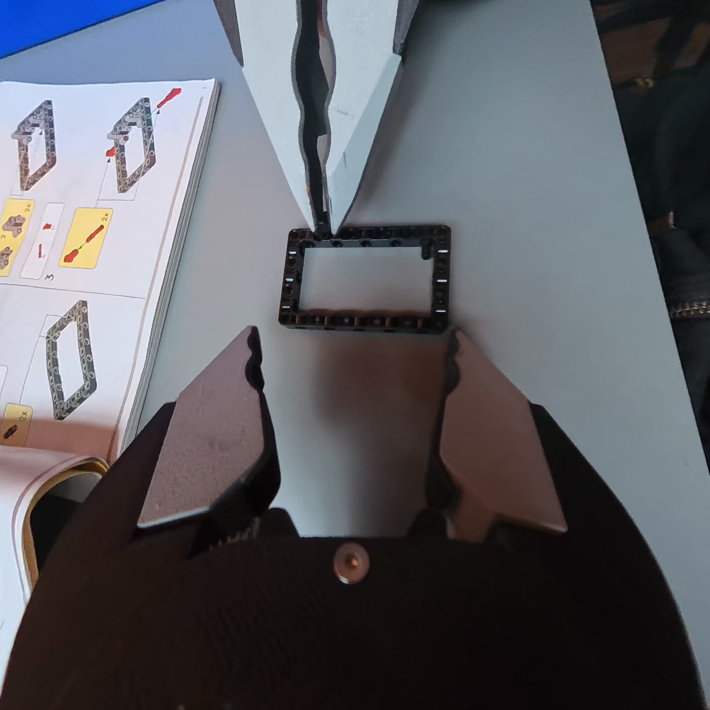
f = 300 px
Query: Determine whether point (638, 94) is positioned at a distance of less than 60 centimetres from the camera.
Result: yes
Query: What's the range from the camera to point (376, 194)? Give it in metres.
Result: about 0.171 metres
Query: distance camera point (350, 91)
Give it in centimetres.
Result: about 10.8 centimetres
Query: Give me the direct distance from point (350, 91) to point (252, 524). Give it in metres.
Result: about 0.143 metres
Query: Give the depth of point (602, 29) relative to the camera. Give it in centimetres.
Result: about 73.3 centimetres
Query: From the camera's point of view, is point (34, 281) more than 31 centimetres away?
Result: no
